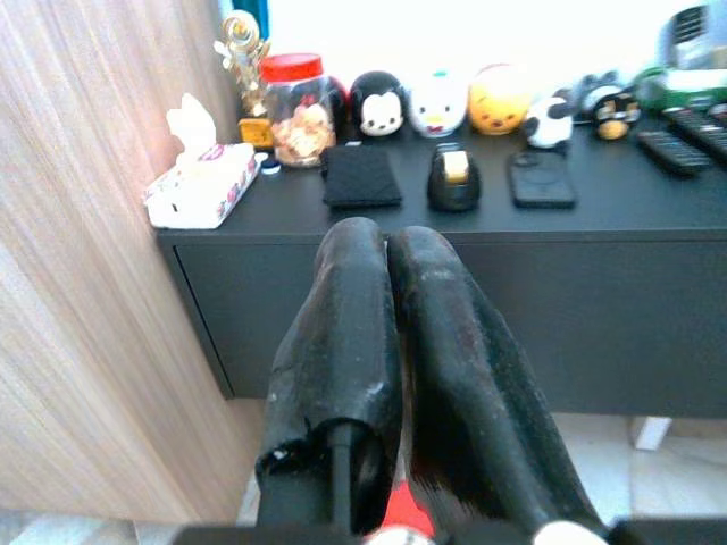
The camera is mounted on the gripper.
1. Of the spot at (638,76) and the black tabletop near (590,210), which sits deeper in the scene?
The spot at (638,76).
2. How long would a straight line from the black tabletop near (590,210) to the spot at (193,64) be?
63.0 centimeters.
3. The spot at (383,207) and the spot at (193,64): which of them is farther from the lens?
The spot at (193,64).
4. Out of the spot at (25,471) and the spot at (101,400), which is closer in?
The spot at (101,400).
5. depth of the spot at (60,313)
48.1 centimeters.
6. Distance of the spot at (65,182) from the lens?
48.0 centimeters.
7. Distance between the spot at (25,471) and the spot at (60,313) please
42.0 centimeters.
